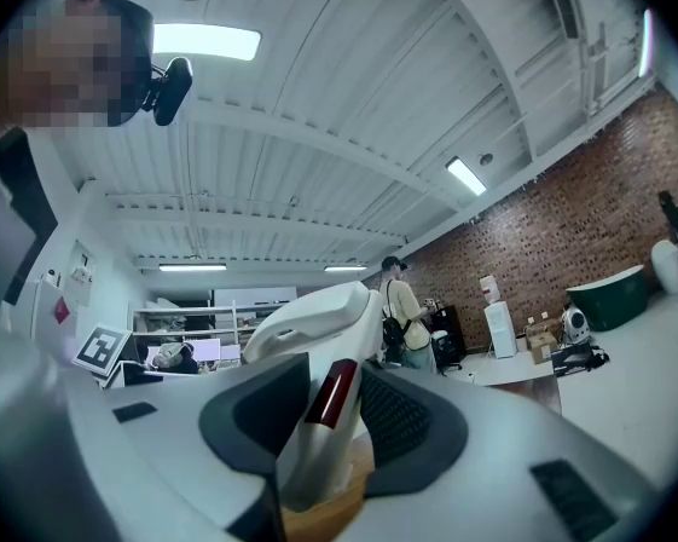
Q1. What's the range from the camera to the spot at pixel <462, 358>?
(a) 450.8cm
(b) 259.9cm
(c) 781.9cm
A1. (b)

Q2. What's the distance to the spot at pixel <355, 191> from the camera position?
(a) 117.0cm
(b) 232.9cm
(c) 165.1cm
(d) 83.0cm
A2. (b)

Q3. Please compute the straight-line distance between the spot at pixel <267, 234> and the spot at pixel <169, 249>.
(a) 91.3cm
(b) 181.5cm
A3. (b)

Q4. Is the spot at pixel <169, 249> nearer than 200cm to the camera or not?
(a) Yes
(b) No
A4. (b)

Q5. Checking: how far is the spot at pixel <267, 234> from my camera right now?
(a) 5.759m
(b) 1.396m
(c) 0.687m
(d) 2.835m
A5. (d)

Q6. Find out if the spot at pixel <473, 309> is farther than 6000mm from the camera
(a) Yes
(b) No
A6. (b)

